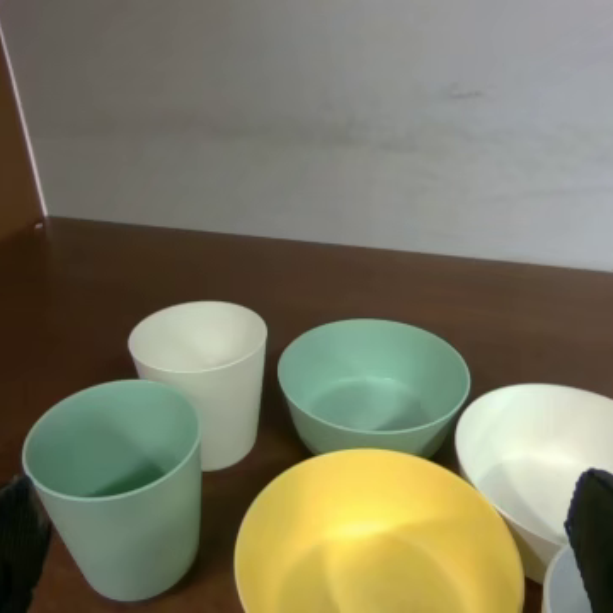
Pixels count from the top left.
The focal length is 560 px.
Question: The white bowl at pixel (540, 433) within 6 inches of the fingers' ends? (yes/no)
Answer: No.

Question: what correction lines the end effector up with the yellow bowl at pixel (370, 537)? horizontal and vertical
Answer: Right 1.2 inches, then down 6.3 inches.

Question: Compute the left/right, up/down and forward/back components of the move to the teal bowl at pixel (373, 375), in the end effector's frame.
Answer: Right 1.7 inches, then down 6.0 inches, then forward 10.8 inches.

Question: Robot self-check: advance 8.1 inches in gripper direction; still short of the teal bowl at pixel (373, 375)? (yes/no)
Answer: Yes.

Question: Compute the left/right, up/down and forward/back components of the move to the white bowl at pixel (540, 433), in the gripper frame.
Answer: Right 5.5 inches, then down 5.8 inches, then forward 8.0 inches.

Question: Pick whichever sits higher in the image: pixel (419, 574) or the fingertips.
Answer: The fingertips.

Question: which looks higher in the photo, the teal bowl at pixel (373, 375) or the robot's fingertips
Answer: The teal bowl at pixel (373, 375).

